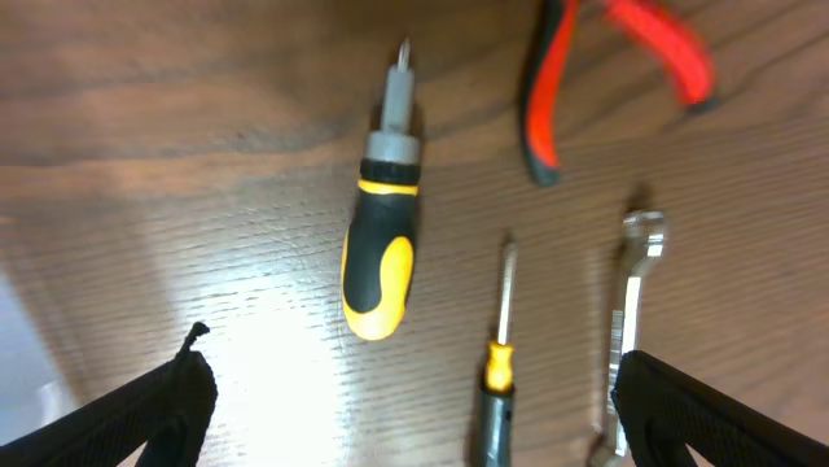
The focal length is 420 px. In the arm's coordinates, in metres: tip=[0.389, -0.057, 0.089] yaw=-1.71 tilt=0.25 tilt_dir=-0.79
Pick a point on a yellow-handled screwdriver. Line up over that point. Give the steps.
Yellow-handled screwdriver: pixel (378, 251)
Spot straight below the gripper: (383, 278)
Offset right in the image: about -0.002 m
Offset up in the image: about 0.011 m
Image right, in the arm's axes = (cos(yaw), sin(yaw)) = (cos(-1.71), sin(-1.71)) = (-0.139, -0.990)
Image up, in the arm's axes = (-sin(yaw), cos(yaw)) = (0.990, -0.139)
Move = offset right * image right + offset up * image up = -0.002 * (-0.139, -0.990) + 0.011 * (0.990, -0.139) = (0.011, 0.000) m
Target = tip + move = (0.389, -0.057) + (0.011, 0.000) = (0.400, -0.057) m
Length of the move = sqrt(0.011^2 + 0.000^2) = 0.011 m
Lined up already (within 0.02 m)? 0.011 < 0.02, so yes
